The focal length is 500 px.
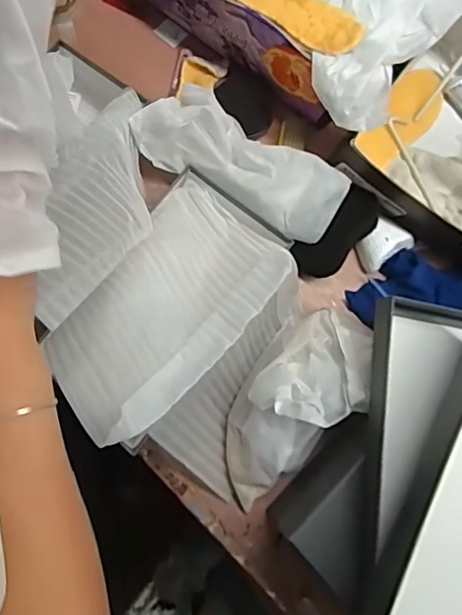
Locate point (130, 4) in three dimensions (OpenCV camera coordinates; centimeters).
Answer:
(-15.2, -48.0, 68.8)

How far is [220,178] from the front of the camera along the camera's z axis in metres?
0.61

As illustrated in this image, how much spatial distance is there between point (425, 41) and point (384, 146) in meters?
0.17

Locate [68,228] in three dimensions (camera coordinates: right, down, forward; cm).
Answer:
(-16.7, -8.2, 48.5)

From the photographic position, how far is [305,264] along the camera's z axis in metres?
0.67

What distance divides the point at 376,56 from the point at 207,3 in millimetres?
228

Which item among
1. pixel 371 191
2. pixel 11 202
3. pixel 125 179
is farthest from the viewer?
pixel 371 191

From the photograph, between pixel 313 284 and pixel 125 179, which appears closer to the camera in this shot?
pixel 125 179

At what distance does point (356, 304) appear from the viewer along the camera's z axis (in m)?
0.70

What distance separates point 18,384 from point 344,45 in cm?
51.5

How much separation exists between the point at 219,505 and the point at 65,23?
0.69 meters

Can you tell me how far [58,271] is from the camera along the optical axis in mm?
458

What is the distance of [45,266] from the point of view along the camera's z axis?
32.8 cm

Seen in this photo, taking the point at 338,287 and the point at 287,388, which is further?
the point at 338,287

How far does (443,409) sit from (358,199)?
0.25 m

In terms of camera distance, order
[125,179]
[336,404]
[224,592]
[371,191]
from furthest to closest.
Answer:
[224,592] > [371,191] > [336,404] > [125,179]

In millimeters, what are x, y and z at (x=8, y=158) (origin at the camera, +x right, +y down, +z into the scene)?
(-134, -89, 270)

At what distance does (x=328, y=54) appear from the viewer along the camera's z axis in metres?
0.57

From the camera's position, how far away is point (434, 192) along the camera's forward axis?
2.425 ft

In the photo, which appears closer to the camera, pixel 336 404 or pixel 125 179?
pixel 125 179

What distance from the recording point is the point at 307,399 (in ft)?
1.89

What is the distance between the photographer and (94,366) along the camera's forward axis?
1.719ft

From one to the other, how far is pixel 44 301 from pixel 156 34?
0.48 m
